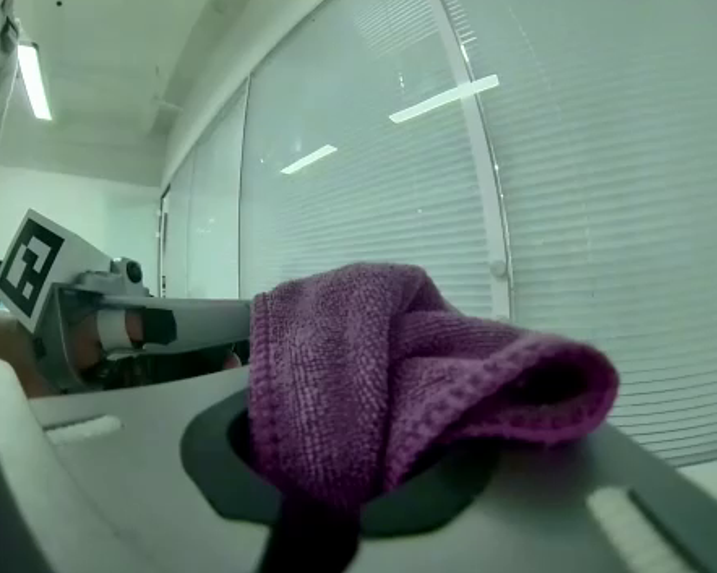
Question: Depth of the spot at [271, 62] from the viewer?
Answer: Roughly 92.4 centimetres

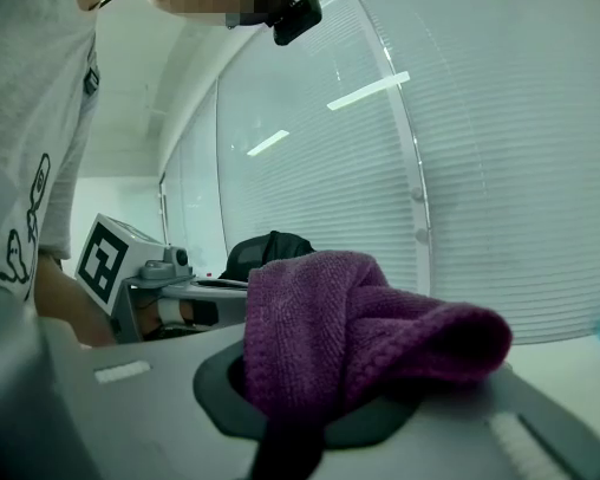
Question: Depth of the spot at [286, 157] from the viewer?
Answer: Roughly 67.8 centimetres

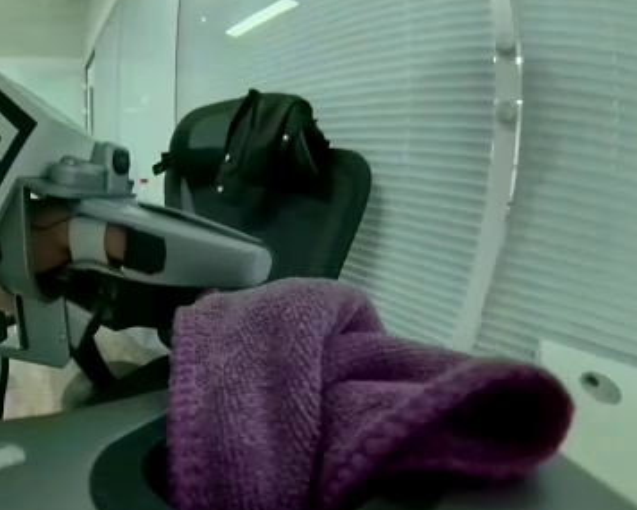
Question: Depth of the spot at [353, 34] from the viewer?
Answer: Roughly 47.3 centimetres

